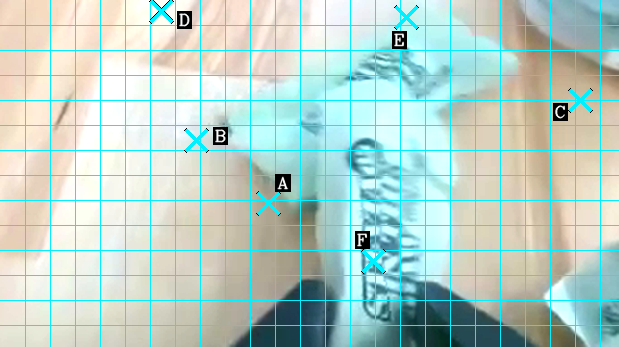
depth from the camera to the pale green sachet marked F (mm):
95
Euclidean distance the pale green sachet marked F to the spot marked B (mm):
43
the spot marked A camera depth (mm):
107
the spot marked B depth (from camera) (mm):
115
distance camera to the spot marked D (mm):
130
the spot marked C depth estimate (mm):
128
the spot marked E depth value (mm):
132
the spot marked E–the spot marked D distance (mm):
53
